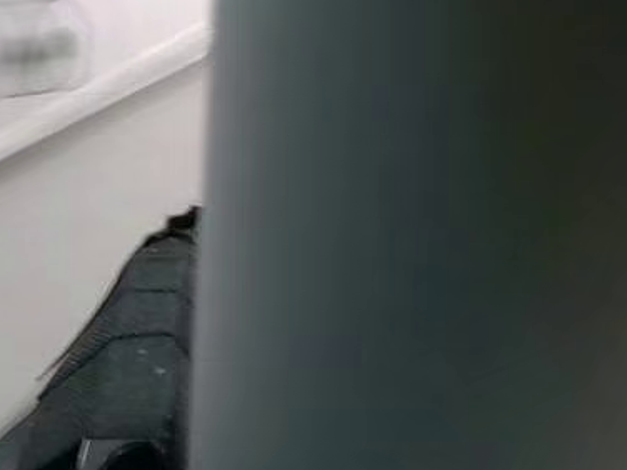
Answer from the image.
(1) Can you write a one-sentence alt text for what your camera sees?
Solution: A blurry dark grey surface fills most of the view, with a dark, ridged object and a pale background at the left.
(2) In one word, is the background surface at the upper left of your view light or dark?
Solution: Light
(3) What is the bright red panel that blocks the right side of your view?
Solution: The panel is dark grey, not red.
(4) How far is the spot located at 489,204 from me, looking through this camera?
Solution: Looks like 4.9 centimeters.
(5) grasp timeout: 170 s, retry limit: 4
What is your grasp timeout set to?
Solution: My grasp timeout is set to 170 seconds.
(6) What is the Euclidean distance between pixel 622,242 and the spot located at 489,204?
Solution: roughly 1.1 centimeters
